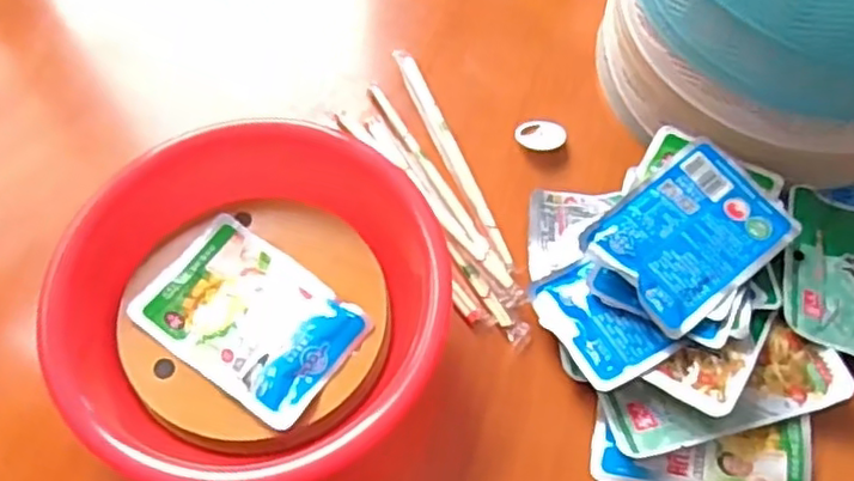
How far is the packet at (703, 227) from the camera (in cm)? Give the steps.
Endpoints: (643, 310), (775, 195)
Actual size ≈ 11.0 cm
Size in the image = √((775 − 643)² + (310 − 195)²) = 175 px
Focal length ≈ 760 px
Distance = focal length × actual size ÷ size in the image = 760 × 11.0 ÷ 175 = 47.8 cm
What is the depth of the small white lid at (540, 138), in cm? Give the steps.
Endpoints: (513, 135), (567, 135)
Actual size ≈ 4.0 cm
Size in the image = 567 − 513 = 54 px
Distance = focal length × actual size ÷ size in the image = 760 × 4.0 ÷ 54 = 56.3 cm
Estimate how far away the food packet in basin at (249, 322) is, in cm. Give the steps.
Endpoints: (172, 261), (330, 379)
Actual size ≈ 12.2 cm
Size in the image = √((330 − 172)² + (379 − 261)²) = 197 px
Distance = focal length × actual size ÷ size in the image = 760 × 12.2 ÷ 197 = 47.1 cm
